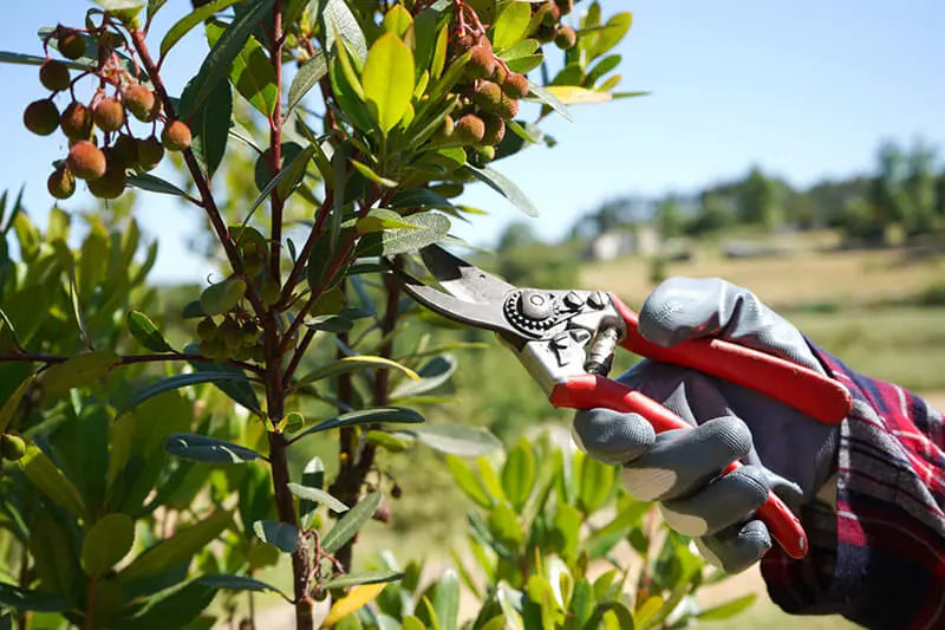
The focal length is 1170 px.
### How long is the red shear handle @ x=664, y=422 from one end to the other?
roughly 12.3 centimeters

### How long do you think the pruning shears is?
roughly 21.1 centimeters

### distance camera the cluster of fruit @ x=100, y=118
roughly 40.3 centimeters

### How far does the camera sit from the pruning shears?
roughly 54.5 centimeters

